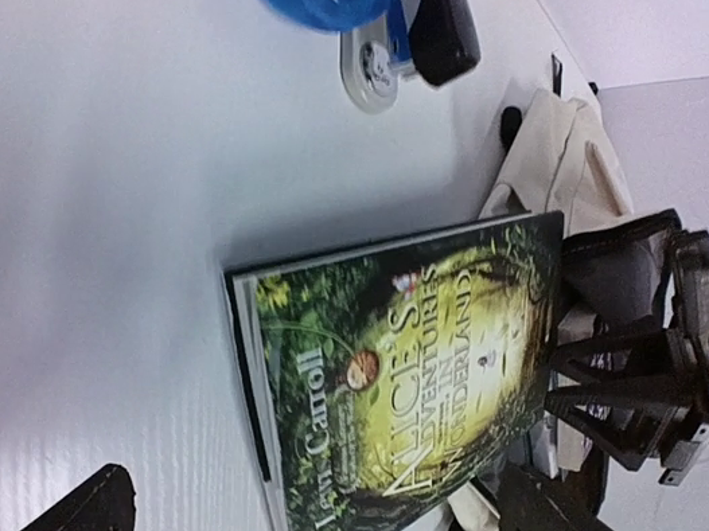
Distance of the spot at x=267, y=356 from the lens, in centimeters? About 14.7 cm from the camera.
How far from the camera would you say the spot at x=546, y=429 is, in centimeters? 32.2 cm from the camera.
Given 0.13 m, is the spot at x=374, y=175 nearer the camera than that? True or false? False
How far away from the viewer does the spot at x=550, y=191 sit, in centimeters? Its depth is about 33.5 cm.
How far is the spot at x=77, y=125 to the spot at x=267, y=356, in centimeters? Estimated: 9.7 cm.
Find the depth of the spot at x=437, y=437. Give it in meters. Estimated at 0.217 m.
